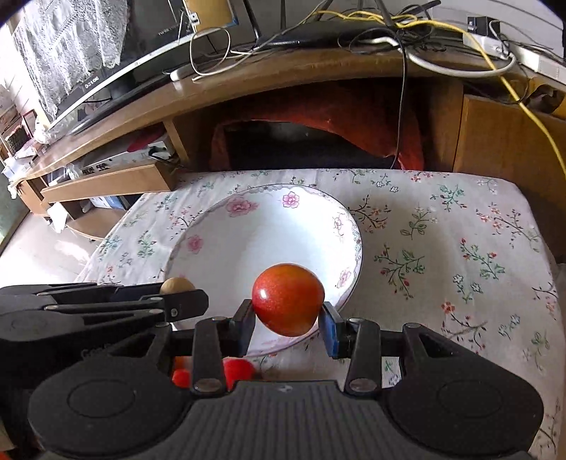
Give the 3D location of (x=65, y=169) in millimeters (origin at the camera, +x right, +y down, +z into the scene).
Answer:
(-626, -219, 530)

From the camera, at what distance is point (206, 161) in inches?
16.97

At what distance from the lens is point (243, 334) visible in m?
0.10

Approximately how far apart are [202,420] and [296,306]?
0.280 feet

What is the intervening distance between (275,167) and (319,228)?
0.19 m

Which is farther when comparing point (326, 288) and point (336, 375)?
point (326, 288)

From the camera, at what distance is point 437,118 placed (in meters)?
0.33

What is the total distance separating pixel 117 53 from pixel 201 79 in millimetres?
337

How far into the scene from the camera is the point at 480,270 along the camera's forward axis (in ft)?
0.62

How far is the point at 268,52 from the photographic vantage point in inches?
14.39

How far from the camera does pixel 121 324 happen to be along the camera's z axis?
87mm

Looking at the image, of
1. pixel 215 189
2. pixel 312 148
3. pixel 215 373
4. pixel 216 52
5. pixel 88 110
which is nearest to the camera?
pixel 215 373

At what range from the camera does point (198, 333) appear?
8.4 centimetres

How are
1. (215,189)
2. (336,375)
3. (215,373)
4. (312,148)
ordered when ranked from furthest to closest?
(312,148), (215,189), (336,375), (215,373)

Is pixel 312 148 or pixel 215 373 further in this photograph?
pixel 312 148

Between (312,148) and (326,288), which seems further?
(312,148)

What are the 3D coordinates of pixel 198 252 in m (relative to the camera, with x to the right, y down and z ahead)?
(-0.092, 0.007, 0.269)

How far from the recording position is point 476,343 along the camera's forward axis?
153 millimetres

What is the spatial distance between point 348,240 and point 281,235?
0.07 m

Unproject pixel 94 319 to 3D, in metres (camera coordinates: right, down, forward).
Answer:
(-0.082, 0.032, 0.088)

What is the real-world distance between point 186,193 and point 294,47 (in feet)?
0.96

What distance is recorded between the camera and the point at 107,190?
0.45m

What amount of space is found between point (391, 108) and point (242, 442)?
505 mm
